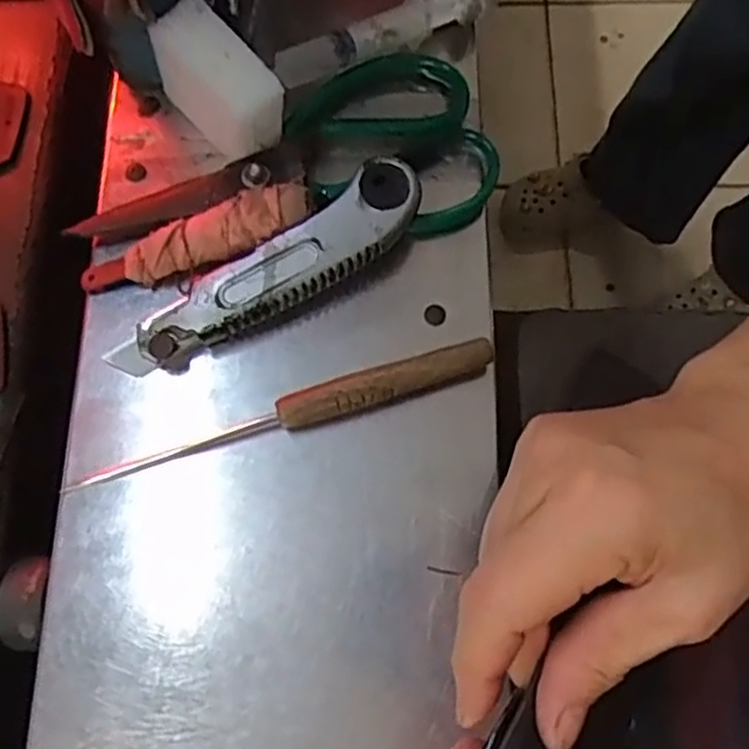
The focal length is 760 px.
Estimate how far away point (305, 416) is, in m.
0.34
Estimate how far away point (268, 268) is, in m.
0.34
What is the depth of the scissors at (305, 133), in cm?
38.5
